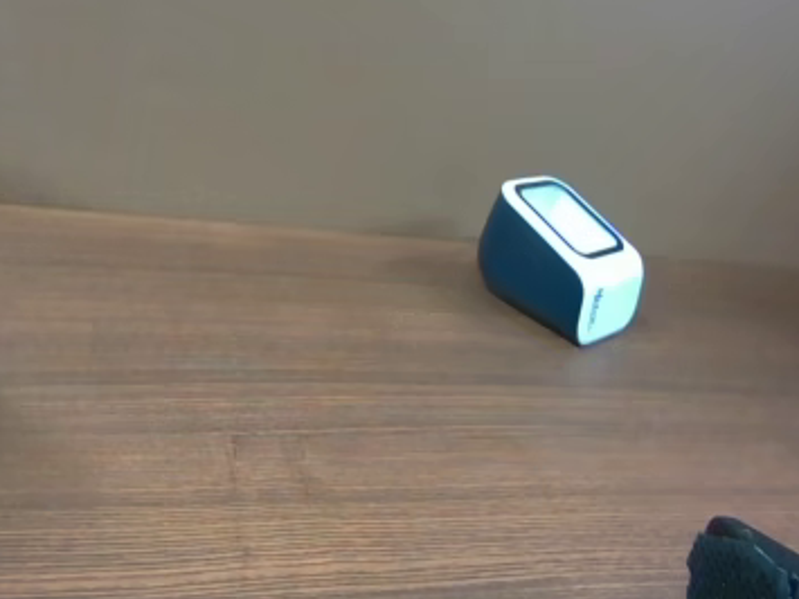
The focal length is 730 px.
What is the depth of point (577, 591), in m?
0.336
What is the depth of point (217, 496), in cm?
34.7
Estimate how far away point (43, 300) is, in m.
0.471
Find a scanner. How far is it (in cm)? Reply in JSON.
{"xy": [559, 257], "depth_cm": 53.3}
